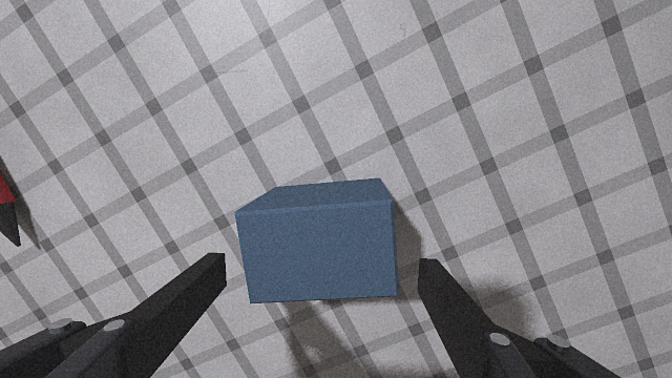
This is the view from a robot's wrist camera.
The block at pixel column 319, row 243 is at a depth of 10.6 centimeters.
Pixel column 145, row 204 is at a depth of 17.3 centimeters.
Pixel column 497, row 236 is at a depth of 16.1 centimeters.
Pixel column 277, row 153 is at a depth of 16.1 centimeters.
Pixel column 209, row 87 is at a depth of 15.7 centimeters.
Pixel column 167, row 148 is at a depth of 16.5 centimeters.
